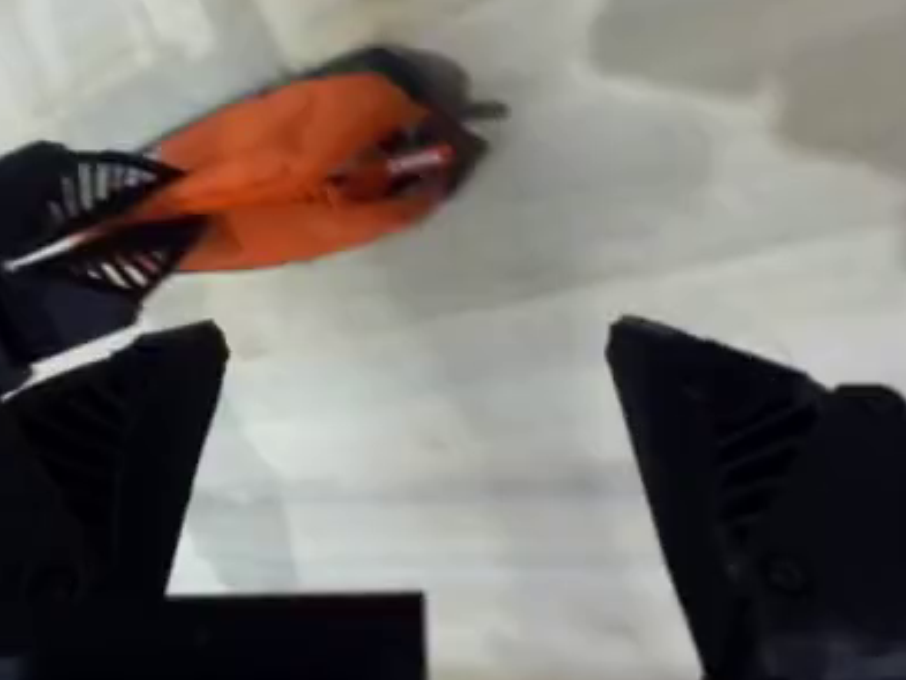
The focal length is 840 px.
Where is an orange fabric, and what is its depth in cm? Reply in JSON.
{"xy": [270, 155], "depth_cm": 34.9}
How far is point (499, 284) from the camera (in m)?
0.424
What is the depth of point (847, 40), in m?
0.305
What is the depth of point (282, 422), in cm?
55.3
